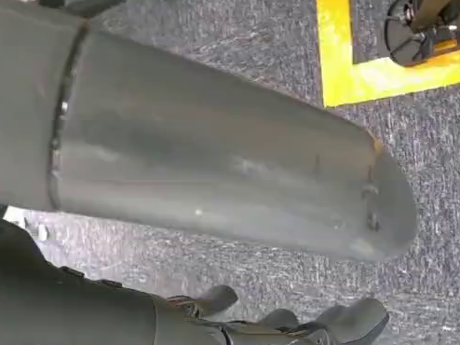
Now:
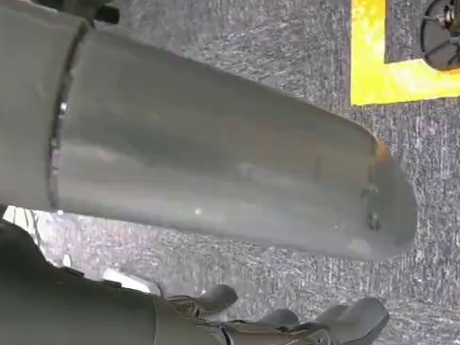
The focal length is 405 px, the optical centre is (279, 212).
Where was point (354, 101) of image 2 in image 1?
[327, 102]
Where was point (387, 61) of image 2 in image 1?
[356, 61]
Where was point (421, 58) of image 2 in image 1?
[387, 56]
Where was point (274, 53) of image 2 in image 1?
[246, 62]
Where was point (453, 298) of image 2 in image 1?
[437, 286]
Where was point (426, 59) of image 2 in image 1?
[392, 57]
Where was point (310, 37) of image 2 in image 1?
[280, 44]
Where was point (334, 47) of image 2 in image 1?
[304, 52]
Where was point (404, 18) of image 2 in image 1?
[368, 19]
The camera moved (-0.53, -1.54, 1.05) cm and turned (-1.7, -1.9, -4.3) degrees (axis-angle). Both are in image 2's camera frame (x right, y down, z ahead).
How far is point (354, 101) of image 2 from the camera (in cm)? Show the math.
In image 1: (327, 102)
Lens distortion: small
Without the rotation = (327, 102) rotated by (1.7, 1.9, 4.3) degrees = (350, 93)
Parallax in y = 93 - 101 = -8 px, too small to triangulate
Depth by eye ~ 69.9 cm
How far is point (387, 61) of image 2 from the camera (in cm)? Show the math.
In image 1: (356, 61)
Lens distortion: small
Without the rotation = (356, 61) rotated by (1.7, 1.9, 4.3) degrees = (383, 53)
Parallax in y = 53 - 61 = -8 px, too small to triangulate
Depth by eye ~ 65.2 cm
